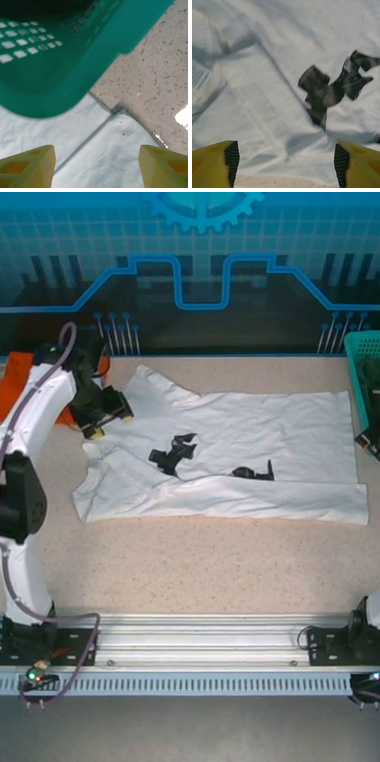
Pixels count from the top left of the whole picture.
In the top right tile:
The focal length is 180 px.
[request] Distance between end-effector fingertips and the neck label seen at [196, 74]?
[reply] 15.6 cm.
